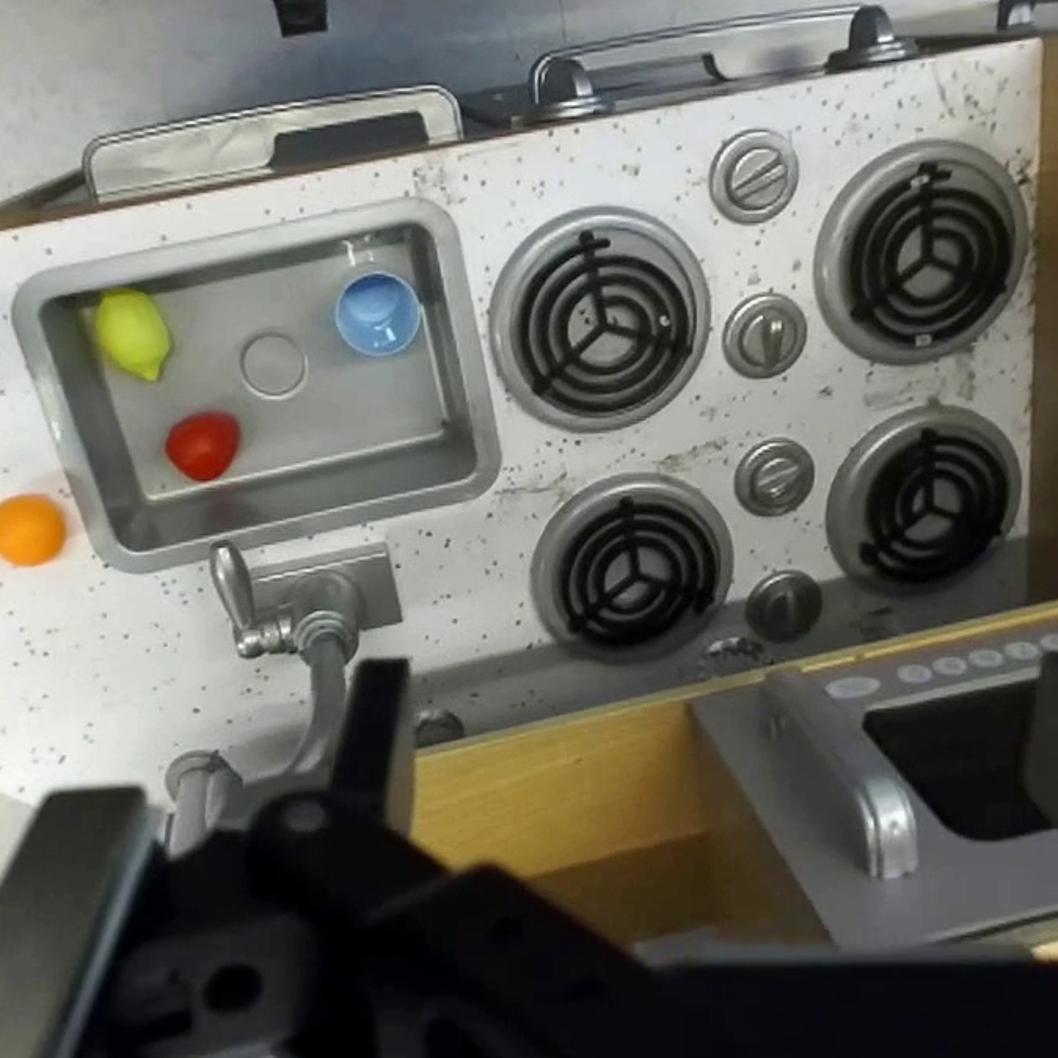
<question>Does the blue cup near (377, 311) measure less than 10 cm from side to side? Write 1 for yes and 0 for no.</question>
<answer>1</answer>
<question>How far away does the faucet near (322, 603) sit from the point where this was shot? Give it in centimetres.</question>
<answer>I'd estimate 67.4 cm.</answer>
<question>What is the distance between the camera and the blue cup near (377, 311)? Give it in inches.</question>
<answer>Somewhere near 26.4 in.</answer>
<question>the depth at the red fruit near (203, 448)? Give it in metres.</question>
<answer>Approximately 0.711 m.</answer>
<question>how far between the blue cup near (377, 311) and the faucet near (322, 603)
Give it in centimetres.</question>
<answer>Around 17.3 cm, point to point.</answer>
